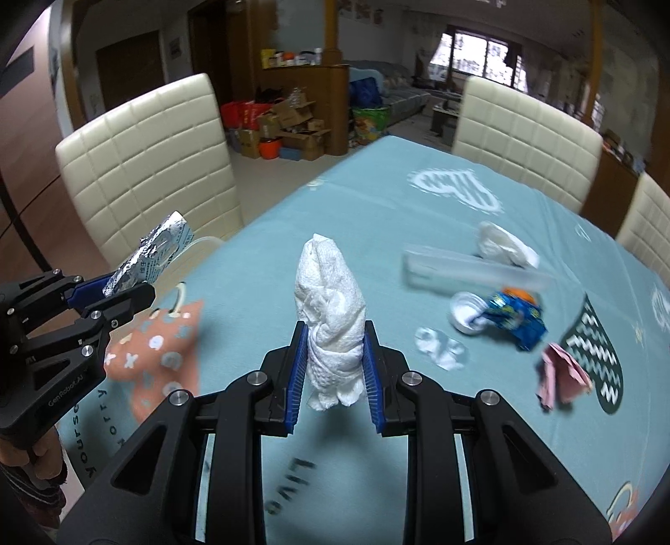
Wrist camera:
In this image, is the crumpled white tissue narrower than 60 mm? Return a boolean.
true
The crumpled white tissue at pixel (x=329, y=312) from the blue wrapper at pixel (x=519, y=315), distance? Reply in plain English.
My estimate is 178 mm.
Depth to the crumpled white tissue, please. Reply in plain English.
Looks like 104 mm.
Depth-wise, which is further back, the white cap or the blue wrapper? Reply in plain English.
The white cap is the more distant one.
